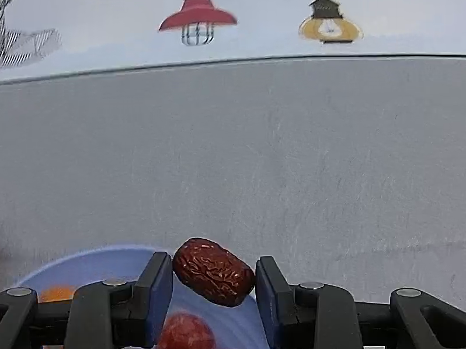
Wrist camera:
Query: Does the wrinkled dark red date at x=204, y=265 measure wider than 4.1 centimeters across? Yes or no?
Result: No.
Query: Give the 3D distance separating the red fruit at x=187, y=342 and the wrinkled dark red date at x=204, y=265. Roughly is fine.
Result: Around 9 centimeters.
Query: real length of the wrinkled dark red date at x=204, y=265? Roughly is fine.
Result: Around 3 centimeters.
Query: depth of the wrinkled dark red date at x=204, y=265
Roughly is fine.
Result: Around 14 centimeters.
Query: Checking: how far is the red fruit at x=187, y=342 from my camera right now? Roughly is fine.
Result: Around 22 centimeters.
